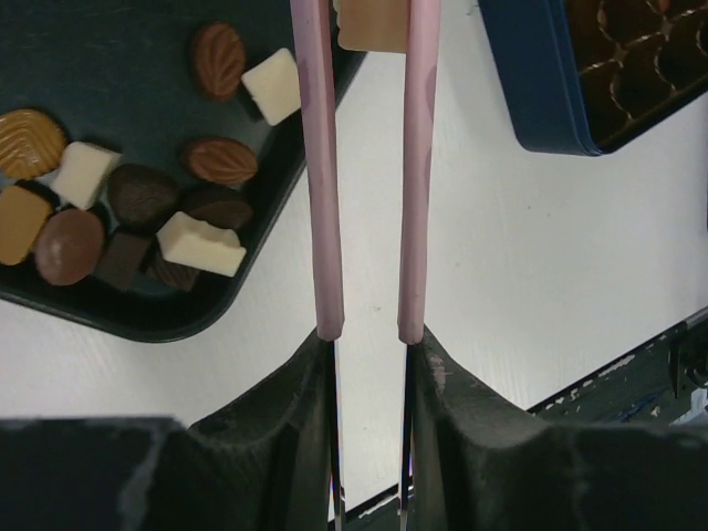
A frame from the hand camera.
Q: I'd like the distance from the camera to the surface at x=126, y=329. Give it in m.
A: 0.229 m
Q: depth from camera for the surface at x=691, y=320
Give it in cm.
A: 46.3 cm
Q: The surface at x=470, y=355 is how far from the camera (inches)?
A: 13.9 in
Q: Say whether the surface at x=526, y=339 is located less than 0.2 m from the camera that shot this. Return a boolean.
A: false
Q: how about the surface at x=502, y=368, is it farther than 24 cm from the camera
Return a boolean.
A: true
